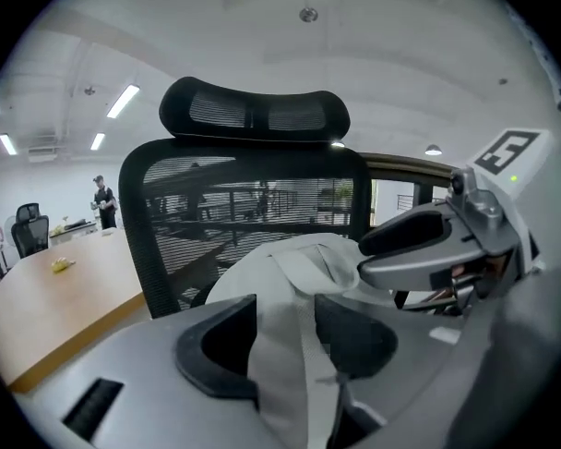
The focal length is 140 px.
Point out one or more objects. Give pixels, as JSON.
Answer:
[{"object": "bag", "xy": [289, 264]}]

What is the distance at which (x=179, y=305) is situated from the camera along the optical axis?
19.2cm

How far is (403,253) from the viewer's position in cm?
9.1

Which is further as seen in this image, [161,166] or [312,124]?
[312,124]

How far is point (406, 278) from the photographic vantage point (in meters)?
0.083

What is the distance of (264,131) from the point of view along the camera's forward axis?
9.64 inches

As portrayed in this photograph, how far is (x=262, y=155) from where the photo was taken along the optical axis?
0.248 metres

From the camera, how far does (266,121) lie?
0.827ft

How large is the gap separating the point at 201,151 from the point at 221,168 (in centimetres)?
4.9

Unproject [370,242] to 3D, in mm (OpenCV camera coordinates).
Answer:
(103, 20, 143)

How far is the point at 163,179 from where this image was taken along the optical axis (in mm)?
188

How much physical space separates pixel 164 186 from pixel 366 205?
1.380 ft

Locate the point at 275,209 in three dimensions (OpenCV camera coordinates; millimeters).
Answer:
(-10, -29, 266)

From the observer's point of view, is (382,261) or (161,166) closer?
(382,261)

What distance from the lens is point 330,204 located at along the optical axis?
30.2 centimetres

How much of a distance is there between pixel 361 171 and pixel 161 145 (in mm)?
424

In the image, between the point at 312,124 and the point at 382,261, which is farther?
the point at 312,124

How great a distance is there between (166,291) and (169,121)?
11.08 inches
